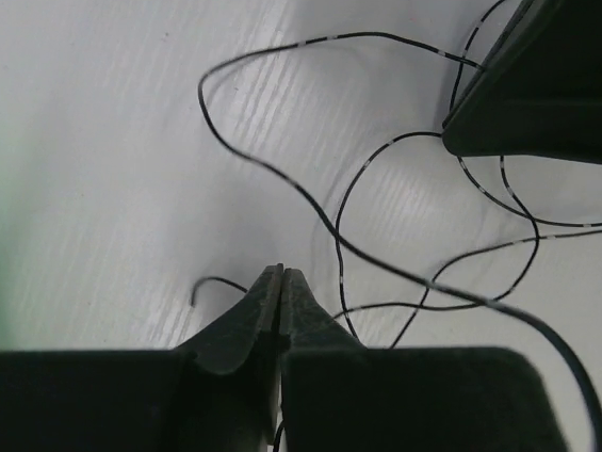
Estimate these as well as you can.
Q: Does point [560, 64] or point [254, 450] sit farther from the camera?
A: point [560, 64]
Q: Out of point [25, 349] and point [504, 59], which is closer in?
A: point [504, 59]
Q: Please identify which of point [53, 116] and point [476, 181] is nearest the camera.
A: point [53, 116]
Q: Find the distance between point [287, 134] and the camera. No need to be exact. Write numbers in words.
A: one hundred sixty-nine millimetres
